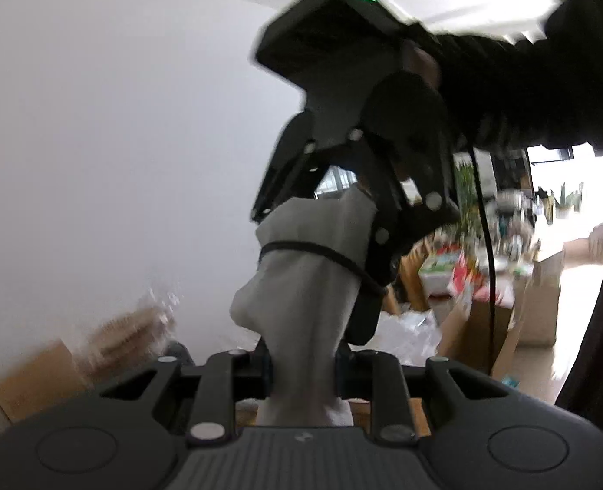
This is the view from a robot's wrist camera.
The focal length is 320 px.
From the camera's point of view, is the surface at (423, 251) more than 3000 millimeters away? Reply YES or NO.

NO.

For the log: distance between the surface at (423, 251) and the surface at (87, 403)? Report lengths in mm. Number only.

1893

Say the depth of the surface at (429, 180). Report lengths in mm. Number only.

122

closer to camera: the surface at (87, 403) or the surface at (34, 223)?

surface at (87, 403)

